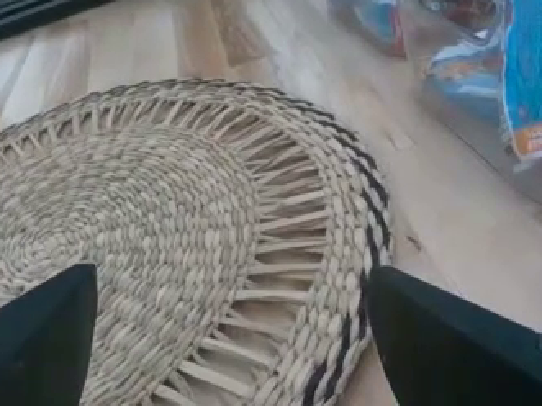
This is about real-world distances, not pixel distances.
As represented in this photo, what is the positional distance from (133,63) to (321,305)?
346 mm

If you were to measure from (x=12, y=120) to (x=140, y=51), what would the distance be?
0.141 meters

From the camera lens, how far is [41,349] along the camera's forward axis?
70mm

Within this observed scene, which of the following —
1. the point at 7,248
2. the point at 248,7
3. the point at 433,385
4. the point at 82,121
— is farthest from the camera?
the point at 248,7

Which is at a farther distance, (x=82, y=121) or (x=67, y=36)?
(x=67, y=36)

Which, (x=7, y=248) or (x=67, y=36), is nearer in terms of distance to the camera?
(x=7, y=248)

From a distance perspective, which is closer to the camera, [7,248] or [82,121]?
[7,248]

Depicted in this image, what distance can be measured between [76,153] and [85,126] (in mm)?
36

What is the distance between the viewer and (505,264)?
24.7cm

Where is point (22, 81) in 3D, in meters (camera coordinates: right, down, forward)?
(-0.264, -0.130, 0.528)

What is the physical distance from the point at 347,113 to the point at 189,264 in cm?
15.0

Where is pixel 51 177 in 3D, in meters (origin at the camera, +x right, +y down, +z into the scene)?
(-0.156, -0.018, 0.358)

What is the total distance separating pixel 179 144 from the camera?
35.6cm

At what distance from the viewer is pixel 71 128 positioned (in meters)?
0.408

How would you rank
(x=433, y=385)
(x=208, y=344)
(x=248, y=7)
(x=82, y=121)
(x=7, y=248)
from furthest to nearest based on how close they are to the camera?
(x=248, y=7), (x=82, y=121), (x=7, y=248), (x=208, y=344), (x=433, y=385)

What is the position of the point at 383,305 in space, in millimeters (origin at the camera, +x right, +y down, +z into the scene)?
(21, 19, 105)

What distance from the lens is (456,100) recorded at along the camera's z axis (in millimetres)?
311

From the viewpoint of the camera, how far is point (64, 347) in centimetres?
8.0

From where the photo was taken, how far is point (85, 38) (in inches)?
22.87

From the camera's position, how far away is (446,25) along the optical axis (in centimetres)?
28.7

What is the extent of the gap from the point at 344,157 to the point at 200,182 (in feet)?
0.280

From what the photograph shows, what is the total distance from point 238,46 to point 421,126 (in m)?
0.197

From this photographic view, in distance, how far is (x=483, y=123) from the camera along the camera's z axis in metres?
0.294
